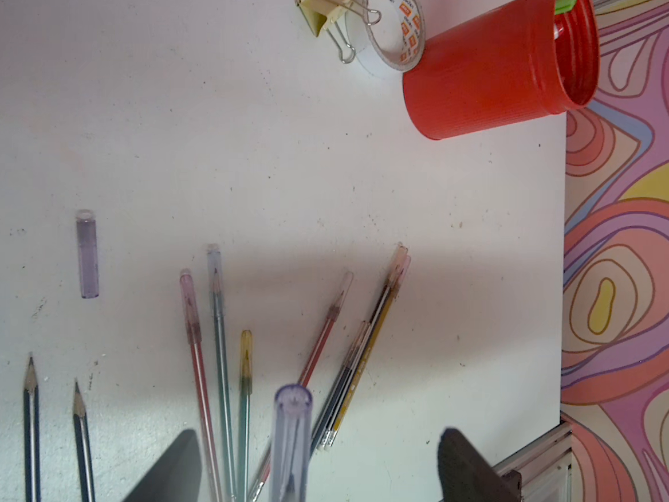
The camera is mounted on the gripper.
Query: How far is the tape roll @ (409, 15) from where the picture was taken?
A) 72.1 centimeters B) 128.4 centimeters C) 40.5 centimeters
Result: C
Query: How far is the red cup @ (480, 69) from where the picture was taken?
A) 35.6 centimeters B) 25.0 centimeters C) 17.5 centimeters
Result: A
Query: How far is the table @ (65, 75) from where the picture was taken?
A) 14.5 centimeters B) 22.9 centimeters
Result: B
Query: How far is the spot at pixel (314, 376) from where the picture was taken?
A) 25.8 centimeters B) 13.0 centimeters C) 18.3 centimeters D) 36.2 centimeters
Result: D
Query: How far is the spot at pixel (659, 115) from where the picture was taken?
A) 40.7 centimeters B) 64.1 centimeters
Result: B
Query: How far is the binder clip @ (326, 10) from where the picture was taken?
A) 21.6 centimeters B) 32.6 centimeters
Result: B
